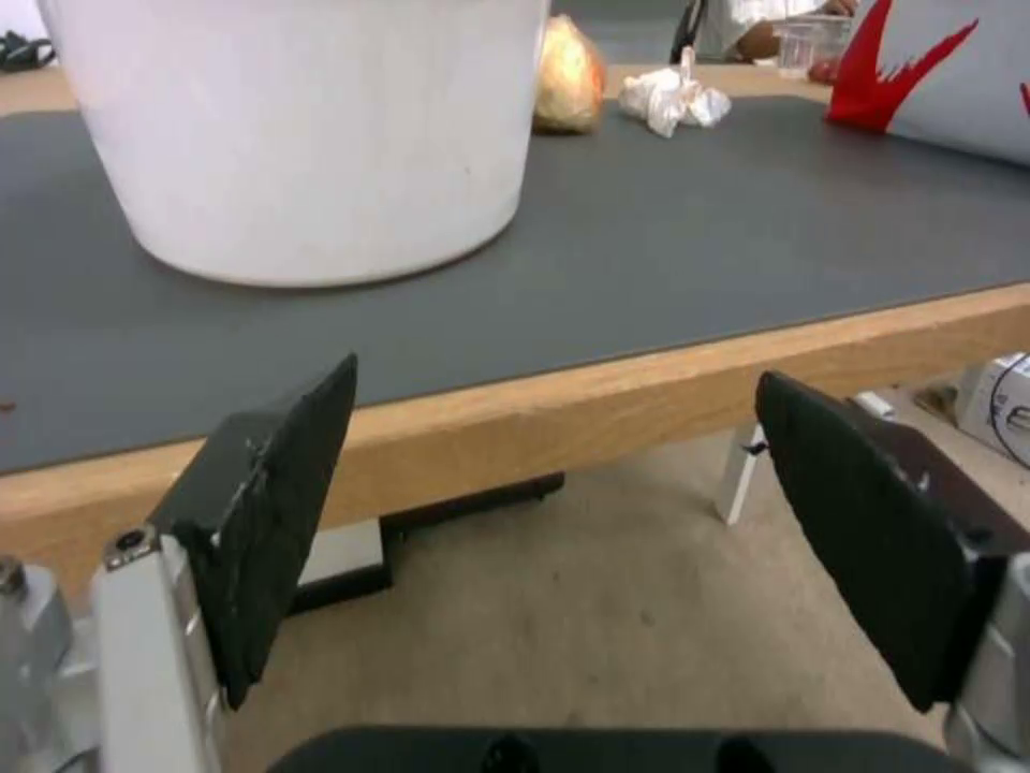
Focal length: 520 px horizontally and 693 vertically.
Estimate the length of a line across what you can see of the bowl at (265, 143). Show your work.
True size: about 17.2 cm
Opposite edges: (93, 143), (528, 143)
Size in the image = 528 - 93 = 435 px
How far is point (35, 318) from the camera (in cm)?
18.5
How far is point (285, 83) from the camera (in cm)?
16.3
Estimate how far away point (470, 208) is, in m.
0.220
